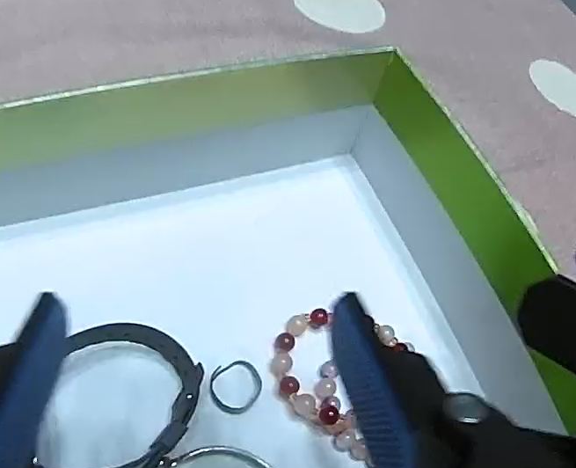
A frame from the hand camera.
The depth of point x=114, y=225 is 231 mm.
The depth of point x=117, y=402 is 192 mm.
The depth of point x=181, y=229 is 239 mm.
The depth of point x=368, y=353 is 103 mm.
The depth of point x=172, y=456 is 186 mm.
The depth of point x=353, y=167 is 281 mm.
